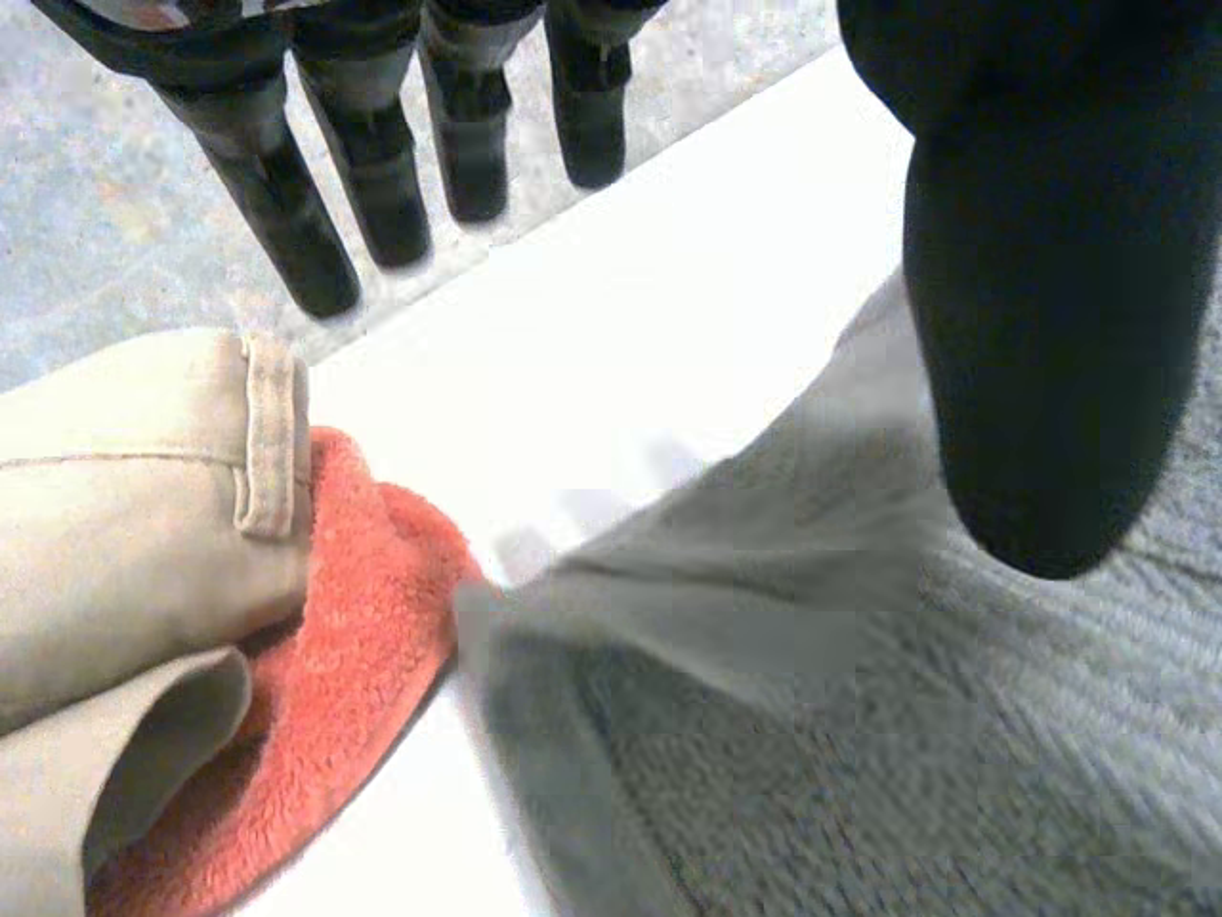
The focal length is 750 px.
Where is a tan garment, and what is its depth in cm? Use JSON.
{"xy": [155, 459], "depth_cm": 17.7}
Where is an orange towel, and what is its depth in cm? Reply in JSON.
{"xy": [346, 673], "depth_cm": 17.0}
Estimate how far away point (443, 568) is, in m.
0.200
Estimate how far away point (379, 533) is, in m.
0.194
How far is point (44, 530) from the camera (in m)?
0.163
